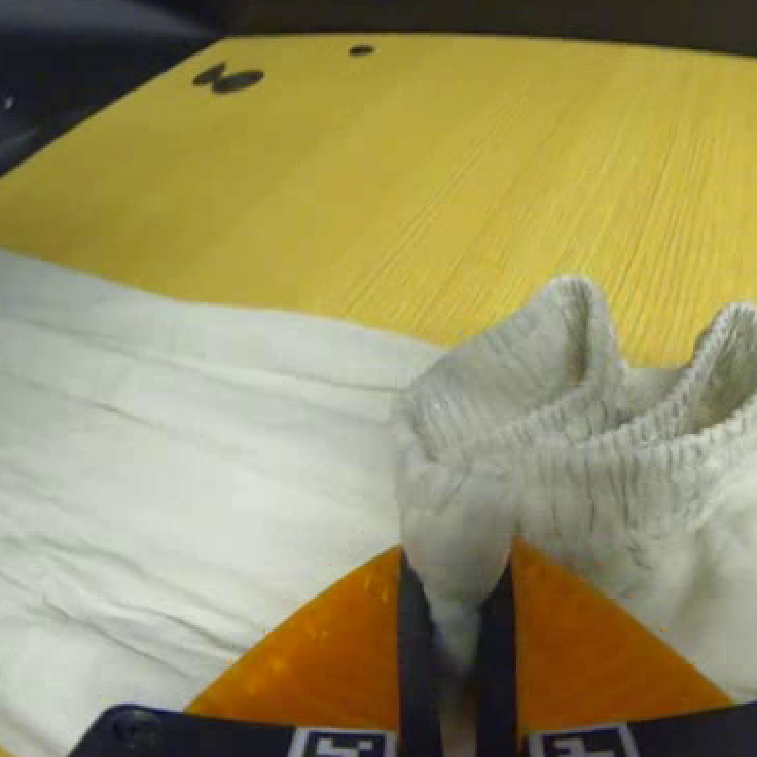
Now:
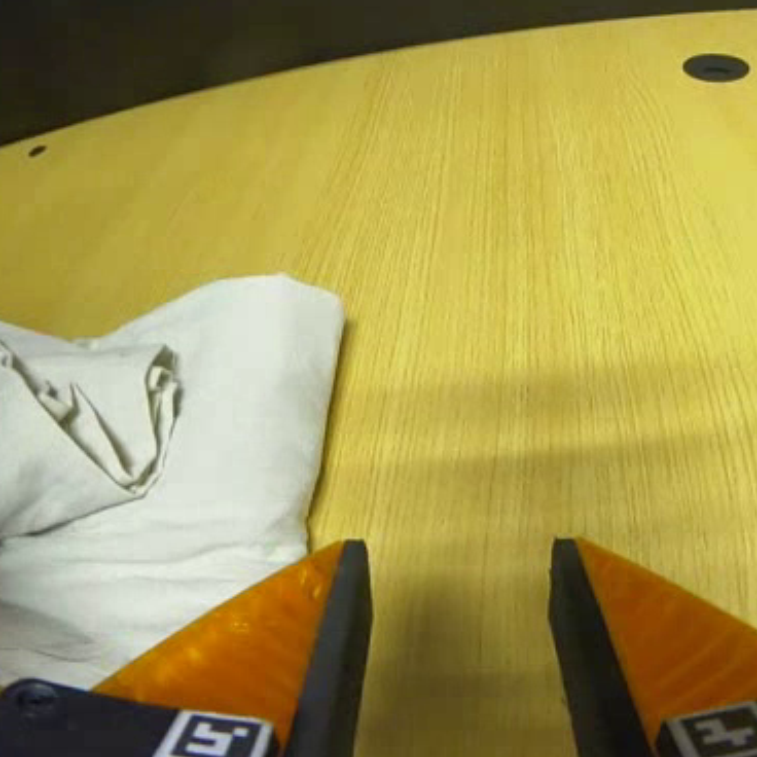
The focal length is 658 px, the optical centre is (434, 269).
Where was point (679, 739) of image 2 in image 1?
on the gripper
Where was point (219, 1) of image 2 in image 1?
out of view
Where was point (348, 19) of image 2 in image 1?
out of view
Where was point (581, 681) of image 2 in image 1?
on the gripper
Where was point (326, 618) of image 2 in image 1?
on the gripper
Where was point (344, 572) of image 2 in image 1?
on the gripper
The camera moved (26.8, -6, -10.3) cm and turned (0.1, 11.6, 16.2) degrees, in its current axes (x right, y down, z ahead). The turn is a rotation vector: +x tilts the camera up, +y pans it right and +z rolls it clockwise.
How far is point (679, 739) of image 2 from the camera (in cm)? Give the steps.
In image 1: it moves with the camera, so can't triangulate
Depth by eye ~ 6.2 cm
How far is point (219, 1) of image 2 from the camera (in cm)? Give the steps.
In image 1: out of view, so can't triangulate
Depth by eye ~ 56.9 cm
